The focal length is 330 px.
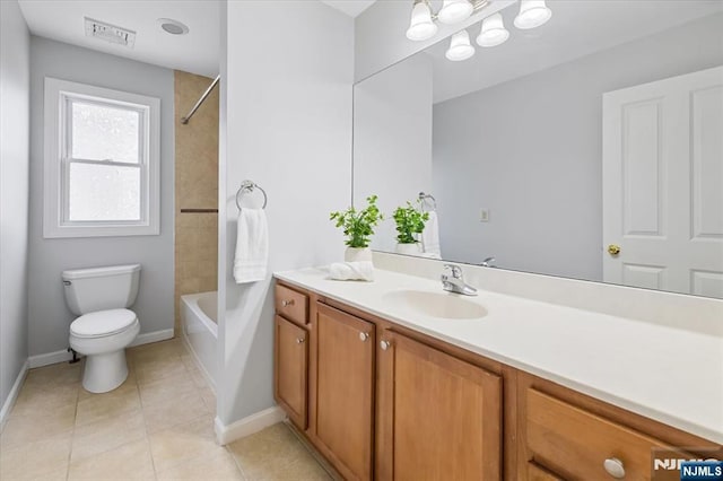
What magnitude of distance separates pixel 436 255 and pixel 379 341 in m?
0.71

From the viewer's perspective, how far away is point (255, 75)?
68.6 inches

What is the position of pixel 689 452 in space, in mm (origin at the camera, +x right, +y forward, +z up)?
(539, 545, -348)

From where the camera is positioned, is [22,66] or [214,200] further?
[214,200]

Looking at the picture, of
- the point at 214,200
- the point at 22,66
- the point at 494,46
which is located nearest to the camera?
the point at 494,46

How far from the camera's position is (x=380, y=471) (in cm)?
117

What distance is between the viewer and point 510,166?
4.68 feet

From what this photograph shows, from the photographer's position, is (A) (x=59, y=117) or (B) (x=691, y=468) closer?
(B) (x=691, y=468)

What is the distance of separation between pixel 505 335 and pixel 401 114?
4.78 ft

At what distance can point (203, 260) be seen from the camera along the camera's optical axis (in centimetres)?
319

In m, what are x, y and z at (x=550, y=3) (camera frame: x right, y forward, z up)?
(0.74, 1.30, 0.92)

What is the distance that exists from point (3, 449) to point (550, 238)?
8.88 ft

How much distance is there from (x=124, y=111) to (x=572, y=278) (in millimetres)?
3457

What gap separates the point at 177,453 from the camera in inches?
64.2

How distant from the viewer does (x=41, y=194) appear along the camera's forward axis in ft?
8.12

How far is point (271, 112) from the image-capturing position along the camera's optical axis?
5.91 ft

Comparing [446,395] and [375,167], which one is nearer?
[446,395]

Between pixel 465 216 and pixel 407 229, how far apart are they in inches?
16.0

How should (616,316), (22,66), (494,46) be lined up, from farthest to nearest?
1. (22,66)
2. (494,46)
3. (616,316)

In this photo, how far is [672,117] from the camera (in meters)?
1.00

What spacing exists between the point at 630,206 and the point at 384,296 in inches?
36.1

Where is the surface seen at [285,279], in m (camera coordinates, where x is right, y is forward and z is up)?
(-0.39, 1.72, -0.20)

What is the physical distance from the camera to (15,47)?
1.98m
